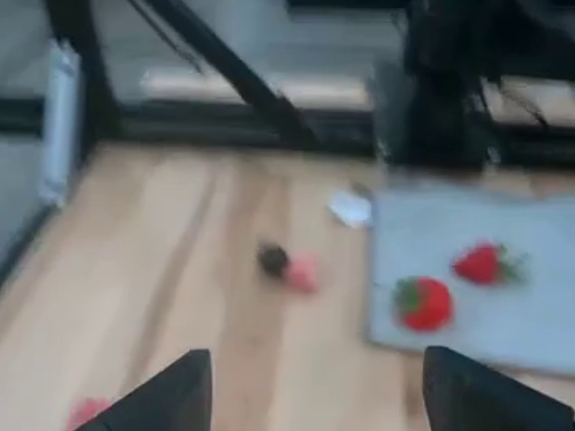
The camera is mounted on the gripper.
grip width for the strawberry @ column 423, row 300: 1.5 in
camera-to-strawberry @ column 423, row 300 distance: 14.4 in
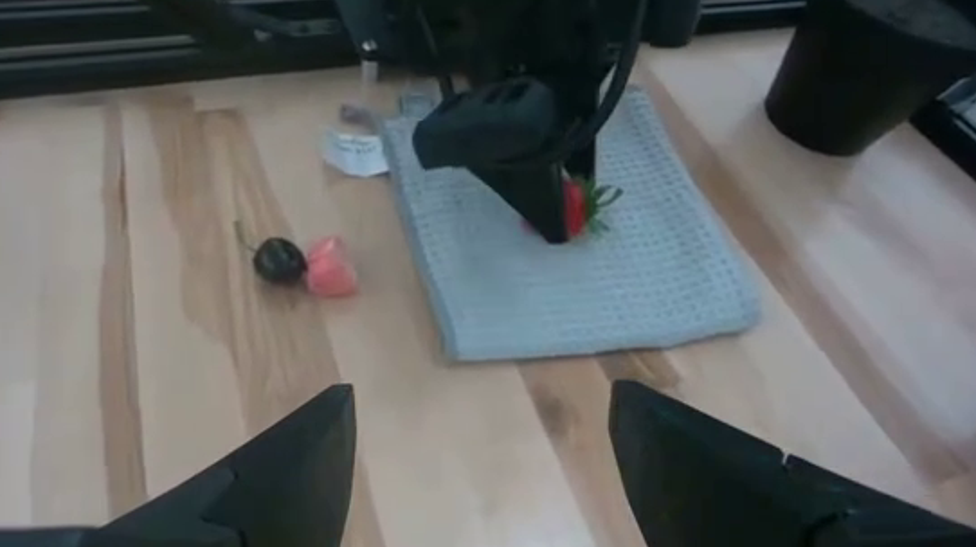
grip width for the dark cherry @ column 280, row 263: 1.0 in
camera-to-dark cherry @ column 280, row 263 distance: 11.6 in
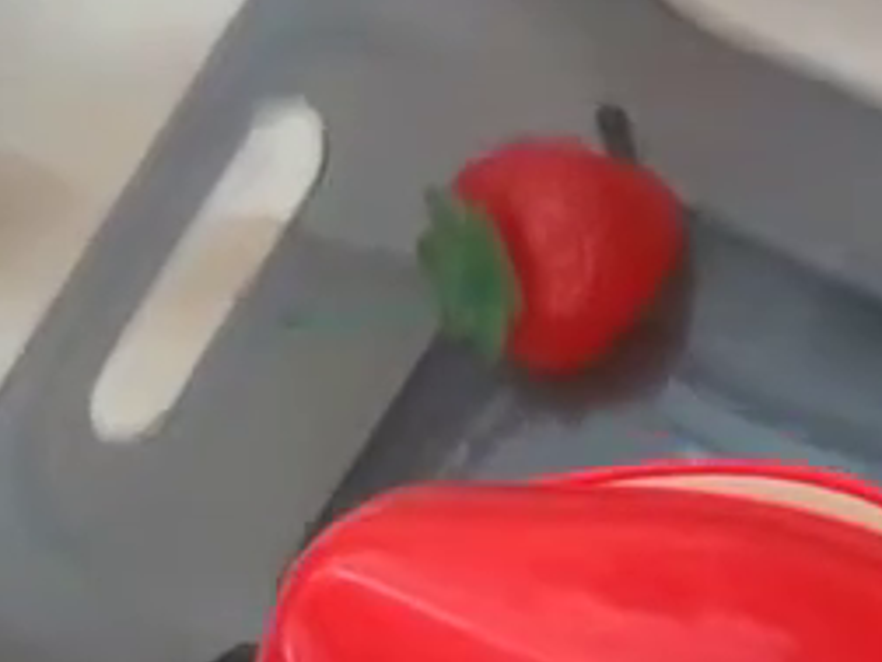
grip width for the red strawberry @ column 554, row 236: 1.6 in
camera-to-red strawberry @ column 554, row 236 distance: 7.2 in
